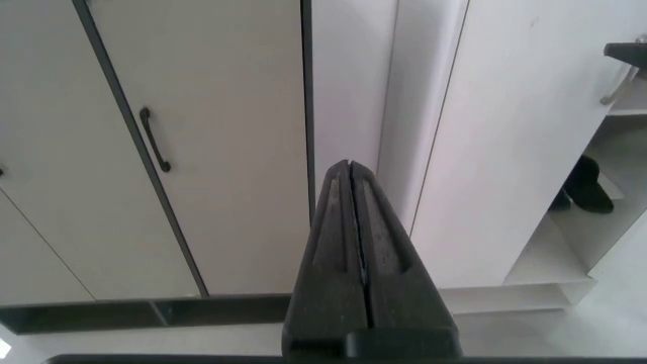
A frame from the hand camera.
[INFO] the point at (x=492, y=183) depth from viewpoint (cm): 54.2
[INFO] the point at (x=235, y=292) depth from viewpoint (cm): 70.1
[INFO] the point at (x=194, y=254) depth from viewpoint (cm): 61.6
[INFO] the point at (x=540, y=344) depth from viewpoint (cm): 77.1
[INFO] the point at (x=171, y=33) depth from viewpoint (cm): 37.7
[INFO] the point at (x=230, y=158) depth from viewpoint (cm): 48.8
